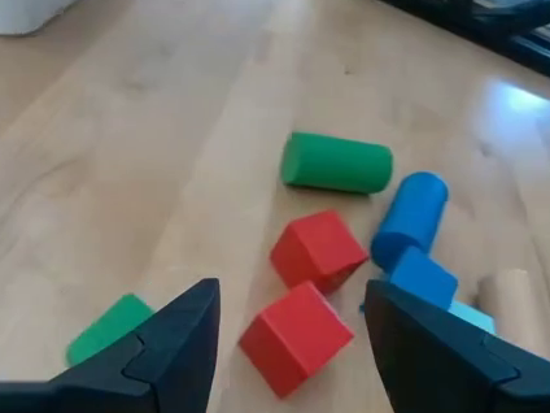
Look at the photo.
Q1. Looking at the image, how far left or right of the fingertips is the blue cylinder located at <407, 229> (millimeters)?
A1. Right 69 mm

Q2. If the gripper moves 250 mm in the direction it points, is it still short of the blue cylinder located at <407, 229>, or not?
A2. No

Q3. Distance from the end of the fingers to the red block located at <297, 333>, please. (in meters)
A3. 0.054 m

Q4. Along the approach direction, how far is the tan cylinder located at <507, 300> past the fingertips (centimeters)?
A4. 9.5 cm

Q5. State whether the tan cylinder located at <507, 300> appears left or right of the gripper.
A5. Right

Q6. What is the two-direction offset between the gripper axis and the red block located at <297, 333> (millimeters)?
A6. Right 6 mm / down 35 mm

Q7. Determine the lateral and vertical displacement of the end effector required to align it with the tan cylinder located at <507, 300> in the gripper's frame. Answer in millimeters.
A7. Right 121 mm / down 52 mm

